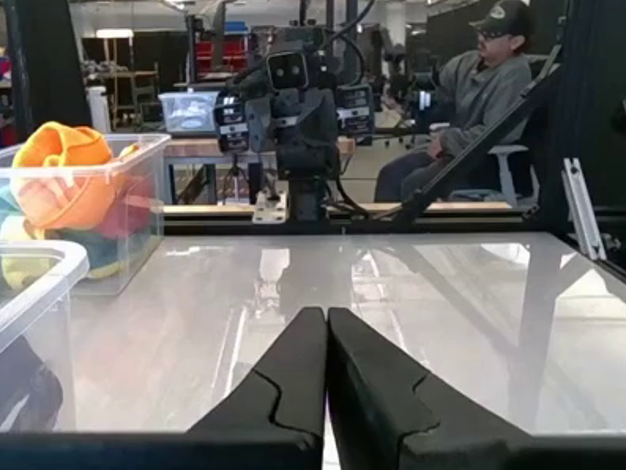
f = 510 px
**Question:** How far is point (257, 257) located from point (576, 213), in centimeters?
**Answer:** 44.0

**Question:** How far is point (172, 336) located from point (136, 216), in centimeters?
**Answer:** 20.4

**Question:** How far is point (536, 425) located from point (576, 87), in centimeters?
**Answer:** 51.4

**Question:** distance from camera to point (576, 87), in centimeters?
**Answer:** 71.0

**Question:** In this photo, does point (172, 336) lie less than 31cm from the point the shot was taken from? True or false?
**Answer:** false

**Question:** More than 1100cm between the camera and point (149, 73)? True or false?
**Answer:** false

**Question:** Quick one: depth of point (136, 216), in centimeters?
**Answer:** 62.5

